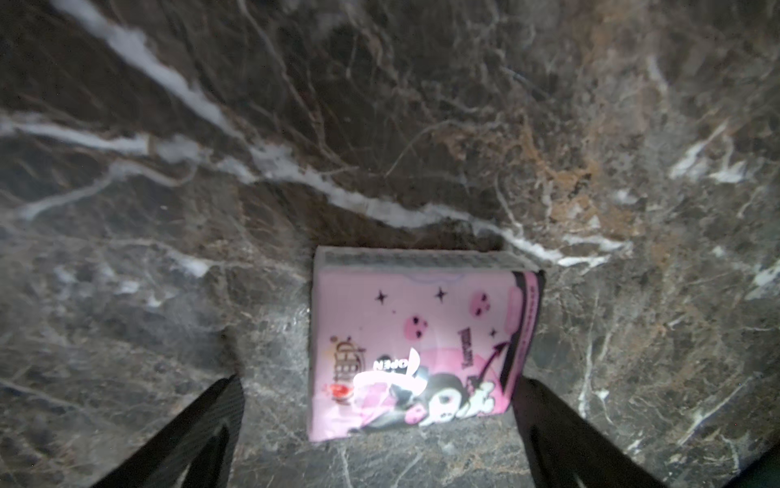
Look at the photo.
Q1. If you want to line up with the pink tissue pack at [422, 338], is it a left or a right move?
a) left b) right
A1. b

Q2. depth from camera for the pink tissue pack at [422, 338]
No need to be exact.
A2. 3 inches.

